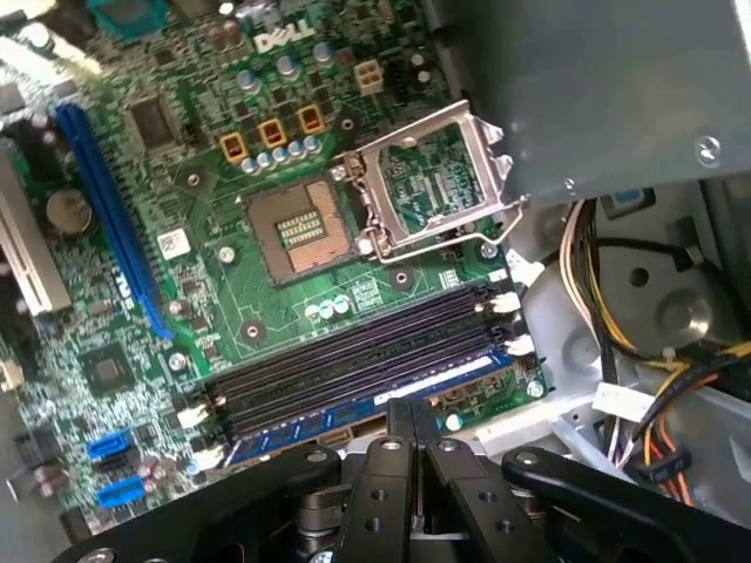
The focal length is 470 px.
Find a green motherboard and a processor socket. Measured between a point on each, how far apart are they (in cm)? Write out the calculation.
Green motherboard: pixel (175, 176), depth ≈ 21.1 cm
Processor socket: pixel (308, 229), depth ≈ 21.5 cm
Difference in the image plane ≈ 6.5 cm
Depth difference = 21.5 - 21.1 = 0.4 cm
Straight-line distance = √(difference in the image plane² + depth difference²) = √(6.5² + 0.4²) = 6.5 cm
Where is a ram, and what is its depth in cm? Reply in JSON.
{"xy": [362, 409], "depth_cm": 20.3}
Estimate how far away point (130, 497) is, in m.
0.221
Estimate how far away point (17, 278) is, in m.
0.199
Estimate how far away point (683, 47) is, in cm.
8.8
